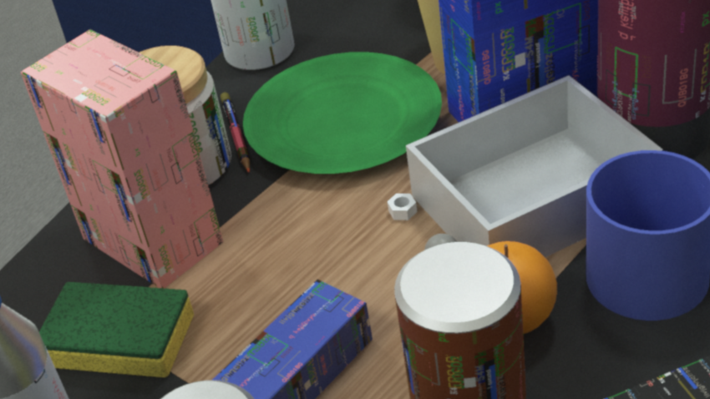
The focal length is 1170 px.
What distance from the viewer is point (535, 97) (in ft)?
2.995

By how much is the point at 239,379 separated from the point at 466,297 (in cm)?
16.5

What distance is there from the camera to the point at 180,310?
821 mm

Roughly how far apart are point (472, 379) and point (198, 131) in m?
0.338

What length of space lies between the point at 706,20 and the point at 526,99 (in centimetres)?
14.9

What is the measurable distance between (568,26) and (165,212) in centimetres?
34.1

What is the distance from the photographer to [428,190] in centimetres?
87.7

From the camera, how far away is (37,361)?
69.2cm

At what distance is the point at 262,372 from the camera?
748mm

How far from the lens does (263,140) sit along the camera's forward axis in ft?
3.195

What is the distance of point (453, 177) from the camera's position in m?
0.919

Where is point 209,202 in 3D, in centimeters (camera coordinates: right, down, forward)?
(-10.8, 0.2, 87.3)

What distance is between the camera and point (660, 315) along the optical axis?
787 millimetres

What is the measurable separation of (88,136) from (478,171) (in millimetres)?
305

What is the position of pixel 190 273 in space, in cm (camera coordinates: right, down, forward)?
(-12.3, 5.6, 88.2)

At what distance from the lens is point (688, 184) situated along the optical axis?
79.9cm

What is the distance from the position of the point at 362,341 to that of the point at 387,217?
13.5cm

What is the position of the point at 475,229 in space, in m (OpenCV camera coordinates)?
(0.085, 0.021, 0.822)
